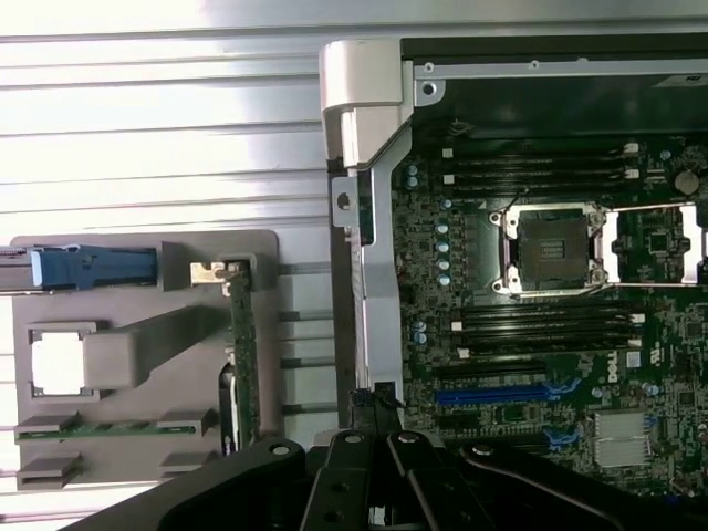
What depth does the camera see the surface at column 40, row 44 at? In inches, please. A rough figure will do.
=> 14in
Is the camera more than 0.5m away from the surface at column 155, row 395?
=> No
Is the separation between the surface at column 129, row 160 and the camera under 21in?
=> Yes
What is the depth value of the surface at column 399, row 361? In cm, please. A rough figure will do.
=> 20cm
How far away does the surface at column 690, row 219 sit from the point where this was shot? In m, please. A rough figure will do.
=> 0.31m
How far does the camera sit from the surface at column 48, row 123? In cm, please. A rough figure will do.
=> 36cm
